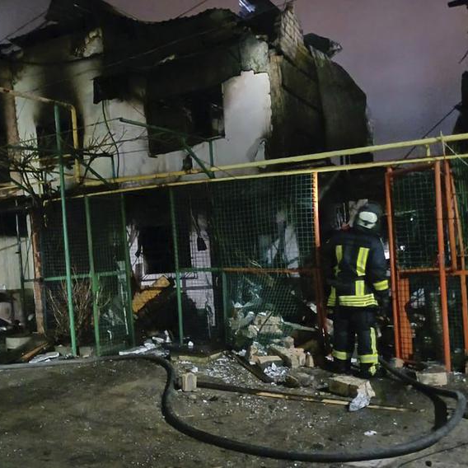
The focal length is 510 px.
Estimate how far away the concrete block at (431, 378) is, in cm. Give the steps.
Endpoints: (416, 379), (447, 378)
Physical size ≈ 34.4 cm
Size in the image = √((447 - 416)² + (379 - 378)²) = 31 px
Depth = focal length × physical size / size in the image = 510 × 34.4 / 31 = 565.9 cm
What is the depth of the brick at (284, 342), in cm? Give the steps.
Endpoints: (271, 340), (294, 344)
Physical size ≈ 32.3 cm
Size in the image = √((294 - 271)² + (344 - 340)²) = 23 px
Depth = focal length × physical size / size in the image = 510 × 32.3 / 23 = 716.2 cm
